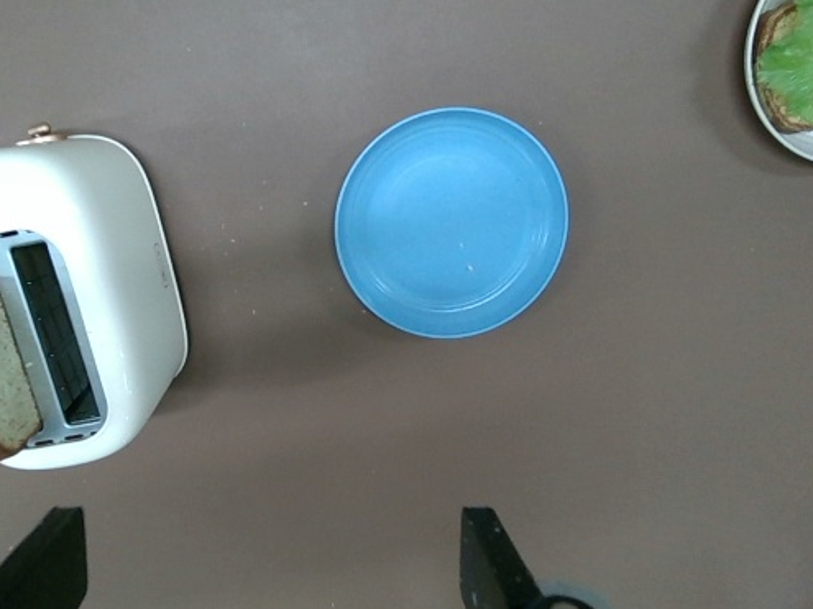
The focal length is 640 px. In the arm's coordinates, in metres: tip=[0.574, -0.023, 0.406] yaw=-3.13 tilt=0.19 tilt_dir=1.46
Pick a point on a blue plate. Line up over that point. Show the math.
Blue plate: pixel (450, 210)
Going straight down, the gripper lands at: (314, 219)
Offset right in the image ≈ 0.119 m
Offset up in the image ≈ 0.008 m
Image right, in the arm's axes = (cos(yaw), sin(yaw)) = (cos(-3.13), sin(-3.13)) = (-1.000, -0.012)
Image up, in the arm's axes = (-sin(yaw), cos(yaw)) = (0.012, -1.000)
Move = offset right * image right + offset up * image up = 0.119 * (-1.000, -0.012) + 0.008 * (0.012, -1.000) = (-0.119, -0.009) m
Goal = tip + move = (0.574, -0.023) + (-0.119, -0.009) = (0.455, -0.032) m
Distance to move = sqrt((-0.119)^2 + (-0.009)^2) = 0.119 m
Lined up before moving (within 0.02 m)? 0.119 >= 0.02, so no
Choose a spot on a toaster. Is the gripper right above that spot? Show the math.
Toaster: pixel (56, 207)
Going straight down, the gripper lands at: (314, 219)
Offset right in the image ≈ -0.158 m
Offset up in the image ≈ 0.041 m
Image right, in the arm's axes = (cos(yaw), sin(yaw)) = (cos(-3.13), sin(-3.13)) = (-1.000, -0.012)
Image up, in the arm's axes = (-sin(yaw), cos(yaw)) = (0.012, -1.000)
Move = offset right * image right + offset up * image up = -0.158 * (-1.000, -0.012) + 0.041 * (0.012, -1.000) = (0.158, -0.039) m
Goal = tip + move = (0.574, -0.023) + (0.158, -0.039) = (0.732, -0.062) m
Distance to move = sqrt(0.158^2 + (-0.039)^2) = 0.163 m
Lined up (within 0.02 m)? 0.163 >= 0.02, so no
